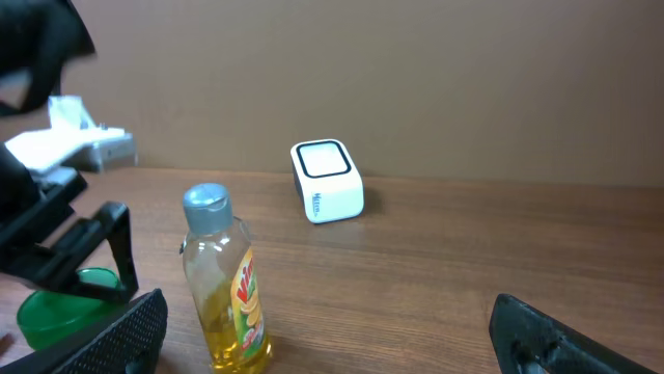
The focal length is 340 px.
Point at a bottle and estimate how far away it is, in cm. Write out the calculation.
Location: (218, 254)
Edge pixels: (189, 286), (255, 273)
Apparent size = √((255 − 189)² + (286 − 273)²) = 67 px
True size ≈ 4.5 cm
Depth = focal length × true size ÷ apparent size = 340 × 4.5 ÷ 67 = 22.8 cm
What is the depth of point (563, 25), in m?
0.466
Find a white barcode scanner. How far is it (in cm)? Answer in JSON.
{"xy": [326, 175], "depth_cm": 49.5}
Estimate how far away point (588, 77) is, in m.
0.488
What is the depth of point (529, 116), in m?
0.530
